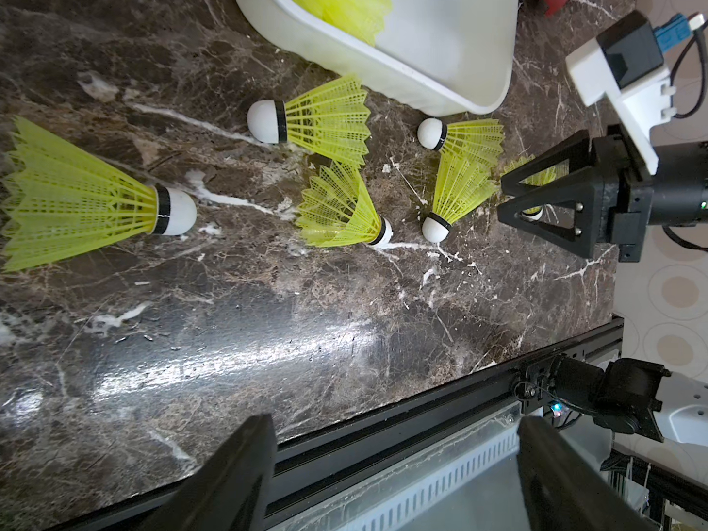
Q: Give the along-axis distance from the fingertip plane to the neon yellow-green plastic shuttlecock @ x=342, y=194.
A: 20.0 centimetres
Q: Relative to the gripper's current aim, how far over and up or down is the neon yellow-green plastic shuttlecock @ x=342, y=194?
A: Left 4.3 centimetres / up 0.0 centimetres
